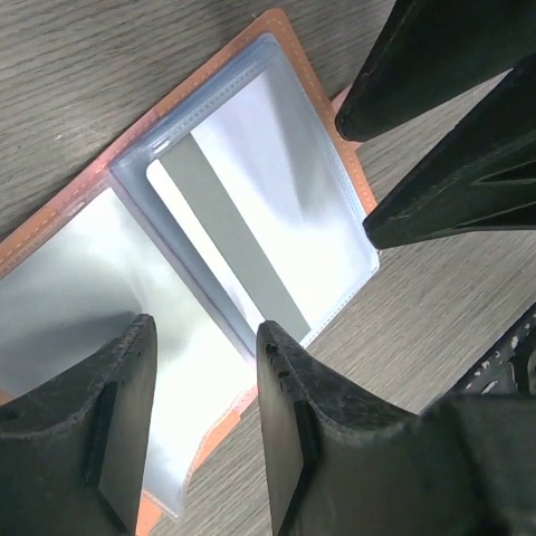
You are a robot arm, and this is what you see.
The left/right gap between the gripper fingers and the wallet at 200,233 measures 1 millimetre to the left.
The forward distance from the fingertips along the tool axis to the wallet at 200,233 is 19 millimetres.
